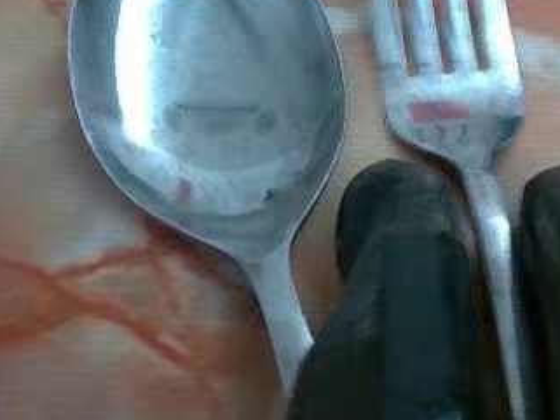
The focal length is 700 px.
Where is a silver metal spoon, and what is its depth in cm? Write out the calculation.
Position in the image: (204, 65)
Endpoints: (143, 208), (338, 51)
Size in pixels = √((338 − 143)² + (208 − 51)²) = 250 px
True size ≈ 4.0 cm
Depth = focal length × true size / size in pixels = 700 × 4.0 / 250 = 11.2 cm
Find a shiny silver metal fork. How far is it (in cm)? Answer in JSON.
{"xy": [457, 105], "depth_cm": 11.4}
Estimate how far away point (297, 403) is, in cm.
7.7
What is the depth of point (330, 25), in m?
0.12
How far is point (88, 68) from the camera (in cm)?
11.4
